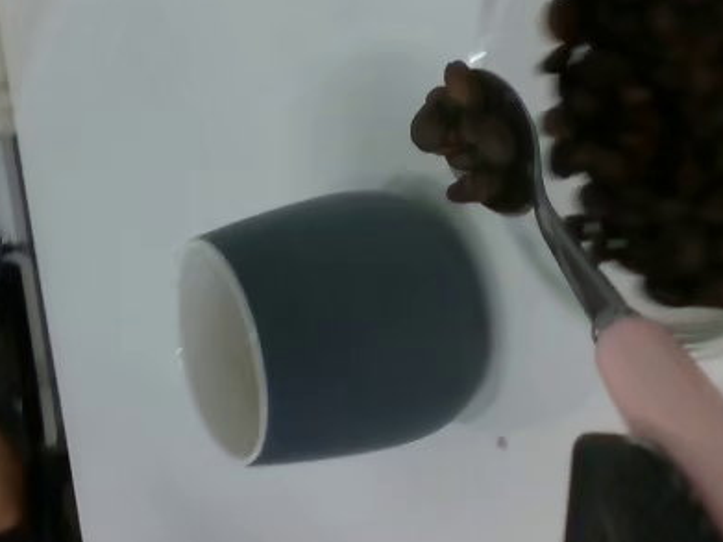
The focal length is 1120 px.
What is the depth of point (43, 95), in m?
0.89
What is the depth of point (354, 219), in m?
0.38
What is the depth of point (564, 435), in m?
0.36
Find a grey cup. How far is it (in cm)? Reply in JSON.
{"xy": [335, 315], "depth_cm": 35.4}
